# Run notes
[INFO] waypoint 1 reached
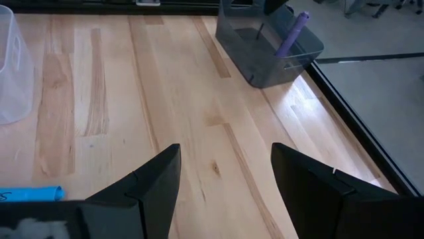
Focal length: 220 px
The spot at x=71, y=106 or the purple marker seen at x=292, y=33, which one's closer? spot at x=71, y=106
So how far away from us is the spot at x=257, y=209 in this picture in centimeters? 27.9
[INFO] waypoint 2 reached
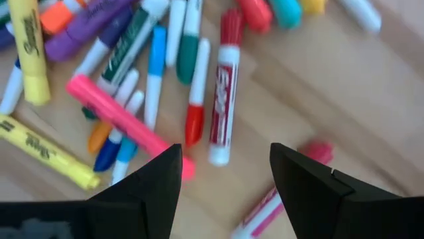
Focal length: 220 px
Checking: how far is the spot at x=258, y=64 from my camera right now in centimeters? 17.4
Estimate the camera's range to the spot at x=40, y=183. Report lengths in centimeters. 22.1
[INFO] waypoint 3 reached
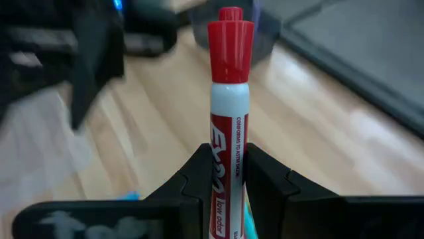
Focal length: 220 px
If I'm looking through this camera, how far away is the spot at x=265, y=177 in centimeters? 7.3
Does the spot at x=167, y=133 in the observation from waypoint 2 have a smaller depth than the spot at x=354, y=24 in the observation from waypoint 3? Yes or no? yes
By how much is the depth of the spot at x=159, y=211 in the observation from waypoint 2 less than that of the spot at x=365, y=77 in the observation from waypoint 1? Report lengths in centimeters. 194.0
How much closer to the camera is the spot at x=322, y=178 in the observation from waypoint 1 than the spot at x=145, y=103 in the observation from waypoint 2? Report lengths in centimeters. 11.5
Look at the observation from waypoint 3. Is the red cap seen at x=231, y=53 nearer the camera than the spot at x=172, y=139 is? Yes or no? yes
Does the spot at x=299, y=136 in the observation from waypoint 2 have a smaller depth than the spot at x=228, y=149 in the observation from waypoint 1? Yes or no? yes
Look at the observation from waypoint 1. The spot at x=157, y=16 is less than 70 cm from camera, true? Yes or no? yes
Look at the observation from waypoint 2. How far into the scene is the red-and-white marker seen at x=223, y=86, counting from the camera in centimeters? 16.5
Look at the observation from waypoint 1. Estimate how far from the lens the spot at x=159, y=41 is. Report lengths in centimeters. 42.7
